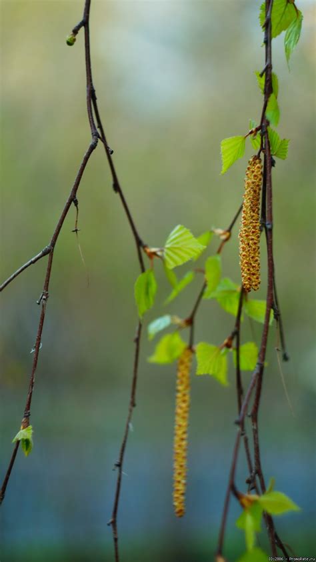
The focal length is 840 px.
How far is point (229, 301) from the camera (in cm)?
31.3
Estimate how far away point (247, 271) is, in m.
0.250
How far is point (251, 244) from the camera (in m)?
0.253
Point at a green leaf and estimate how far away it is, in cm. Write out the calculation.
Position in the image: (293, 35)
Edge pixels: (287, 63), (300, 11)
Apparent size = sqrt((300 - 287)^2 + (63 - 11)^2) = 54 px
True size: about 1.7 cm
Depth = focal length * true size / apparent size = 840 * 1.7 / 54 = 26.4 cm
